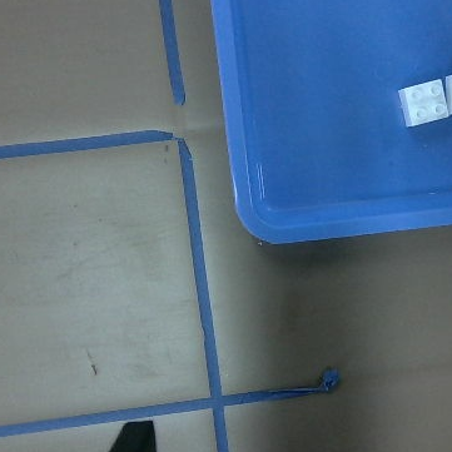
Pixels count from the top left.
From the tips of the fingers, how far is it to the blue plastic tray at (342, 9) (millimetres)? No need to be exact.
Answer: around 402 millimeters
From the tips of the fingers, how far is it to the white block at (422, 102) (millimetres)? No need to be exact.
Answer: around 369 millimeters
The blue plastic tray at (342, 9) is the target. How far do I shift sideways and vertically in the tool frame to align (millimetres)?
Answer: right: 28 millimeters; up: 194 millimeters
